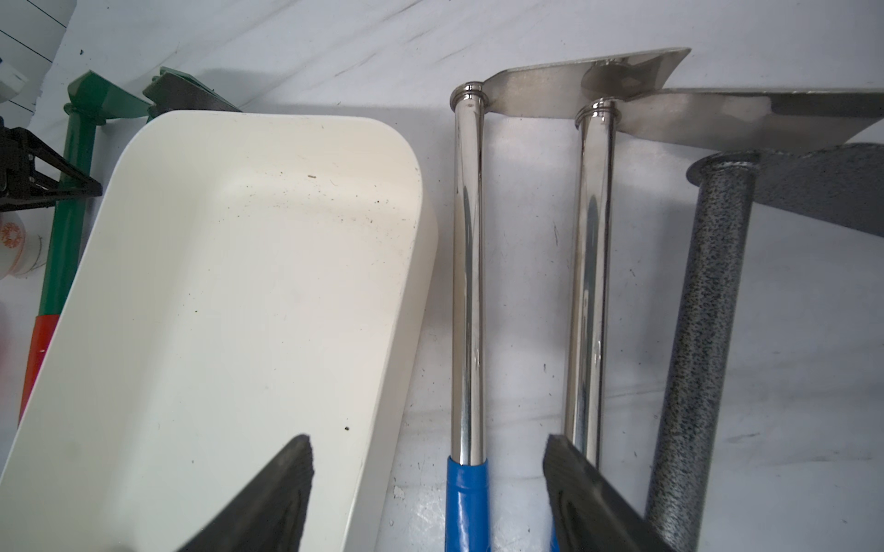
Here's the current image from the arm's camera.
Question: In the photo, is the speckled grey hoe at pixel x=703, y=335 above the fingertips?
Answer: Yes.

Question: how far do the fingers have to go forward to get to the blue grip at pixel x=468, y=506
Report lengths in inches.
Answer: Looks like 1.8 in.

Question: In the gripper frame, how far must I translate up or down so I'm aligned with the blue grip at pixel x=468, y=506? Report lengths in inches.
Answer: It's 4.2 in down.

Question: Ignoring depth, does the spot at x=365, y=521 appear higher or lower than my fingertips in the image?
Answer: In the image, the spot at x=365, y=521 appears lower than the fingertips.

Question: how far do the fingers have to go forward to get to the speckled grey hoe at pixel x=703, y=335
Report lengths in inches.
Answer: Looks like 2.7 in.

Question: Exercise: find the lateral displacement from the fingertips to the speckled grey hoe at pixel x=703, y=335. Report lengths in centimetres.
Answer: Maybe 14.0 cm to the right.

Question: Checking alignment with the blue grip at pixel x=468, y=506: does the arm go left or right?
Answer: Right!

